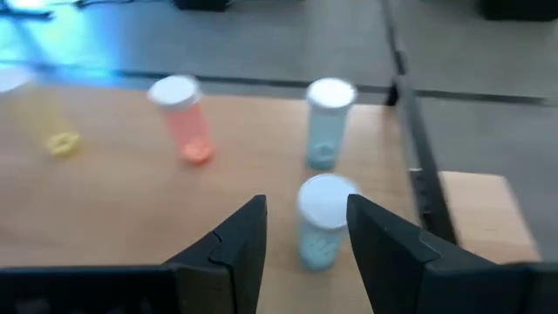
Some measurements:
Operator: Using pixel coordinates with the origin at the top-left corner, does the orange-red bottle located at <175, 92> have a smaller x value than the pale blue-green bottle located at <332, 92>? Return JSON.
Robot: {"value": "yes"}
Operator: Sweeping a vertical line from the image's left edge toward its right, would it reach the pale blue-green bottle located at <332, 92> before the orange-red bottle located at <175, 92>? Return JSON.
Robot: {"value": "no"}
